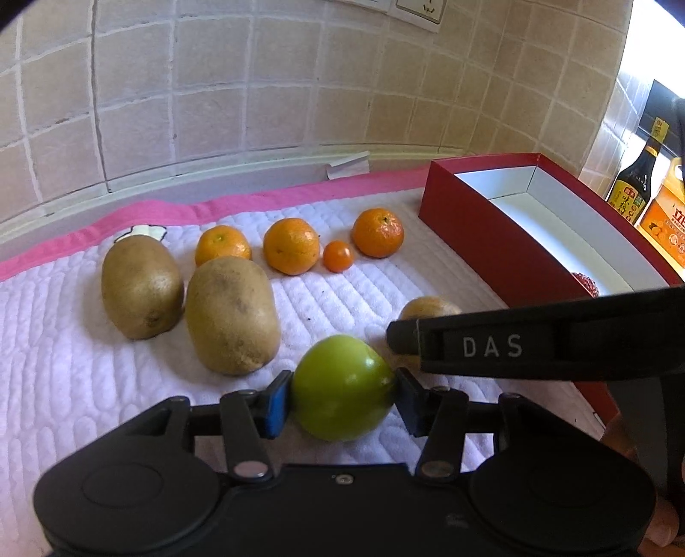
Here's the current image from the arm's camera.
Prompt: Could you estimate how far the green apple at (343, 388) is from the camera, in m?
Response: Its depth is about 0.115 m.

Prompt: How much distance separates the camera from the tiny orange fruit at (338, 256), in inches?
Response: The tiny orange fruit at (338, 256) sits about 8.9 in away.

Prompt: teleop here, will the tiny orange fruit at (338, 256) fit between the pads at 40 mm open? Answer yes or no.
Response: yes

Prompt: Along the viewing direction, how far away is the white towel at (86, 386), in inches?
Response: The white towel at (86, 386) sits about 5.0 in away.

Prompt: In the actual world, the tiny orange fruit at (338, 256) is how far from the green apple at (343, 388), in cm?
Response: 12.8 cm

